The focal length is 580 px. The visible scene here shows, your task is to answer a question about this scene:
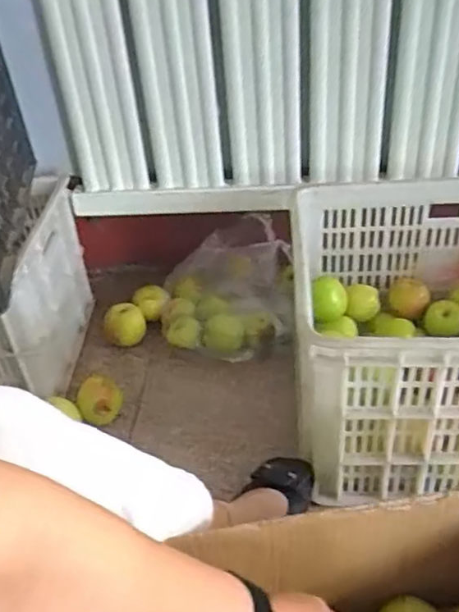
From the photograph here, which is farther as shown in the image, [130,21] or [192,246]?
[192,246]

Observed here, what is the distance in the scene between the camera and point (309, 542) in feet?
1.776

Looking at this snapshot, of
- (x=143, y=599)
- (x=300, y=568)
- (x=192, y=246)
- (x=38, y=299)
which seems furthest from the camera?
(x=192, y=246)

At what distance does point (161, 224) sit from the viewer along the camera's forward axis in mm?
1129

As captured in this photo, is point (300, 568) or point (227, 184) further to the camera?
point (227, 184)

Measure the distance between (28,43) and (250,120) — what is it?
2.107 feet

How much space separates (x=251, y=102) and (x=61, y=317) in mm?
825

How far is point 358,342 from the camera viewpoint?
1.977 feet

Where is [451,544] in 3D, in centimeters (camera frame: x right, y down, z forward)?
(21.7, 23.3, 57.7)

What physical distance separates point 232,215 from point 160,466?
62.6 centimetres

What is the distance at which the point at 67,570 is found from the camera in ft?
0.962

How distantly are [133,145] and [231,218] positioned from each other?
0.234 m

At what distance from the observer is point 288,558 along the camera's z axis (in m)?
0.550

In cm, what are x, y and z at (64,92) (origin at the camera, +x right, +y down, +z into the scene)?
(-31.3, -40.6, 109.7)

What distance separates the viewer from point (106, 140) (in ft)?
3.554

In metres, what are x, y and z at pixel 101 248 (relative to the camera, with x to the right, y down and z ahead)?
(-0.271, -0.123, 1.234)

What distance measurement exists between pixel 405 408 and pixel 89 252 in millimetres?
801

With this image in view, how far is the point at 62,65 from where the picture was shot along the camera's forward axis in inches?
42.16

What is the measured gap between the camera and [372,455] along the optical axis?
0.723 metres

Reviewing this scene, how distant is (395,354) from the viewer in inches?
23.98

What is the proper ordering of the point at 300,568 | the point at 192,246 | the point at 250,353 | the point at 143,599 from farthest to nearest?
1. the point at 192,246
2. the point at 250,353
3. the point at 300,568
4. the point at 143,599

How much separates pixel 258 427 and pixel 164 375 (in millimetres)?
205

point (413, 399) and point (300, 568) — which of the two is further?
point (413, 399)
